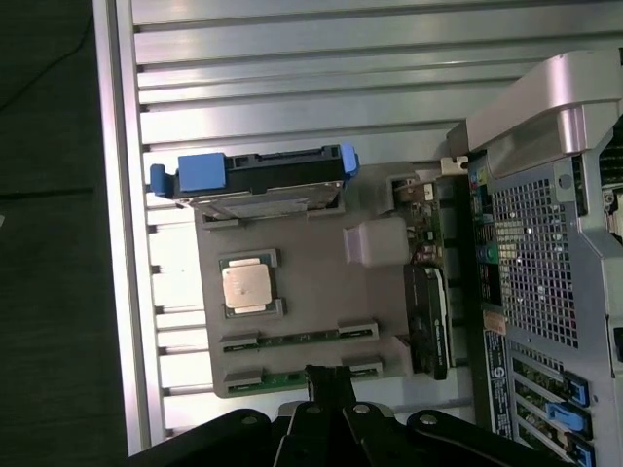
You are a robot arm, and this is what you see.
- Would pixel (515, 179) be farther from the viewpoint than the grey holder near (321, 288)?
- no
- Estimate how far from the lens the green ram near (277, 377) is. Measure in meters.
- About 0.358 m.
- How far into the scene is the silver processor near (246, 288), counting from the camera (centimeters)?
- About 35.3 cm from the camera.
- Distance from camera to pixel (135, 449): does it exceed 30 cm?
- yes
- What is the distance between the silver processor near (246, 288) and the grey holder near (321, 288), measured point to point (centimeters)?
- Just about 7.1 cm.
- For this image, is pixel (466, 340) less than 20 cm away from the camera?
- no
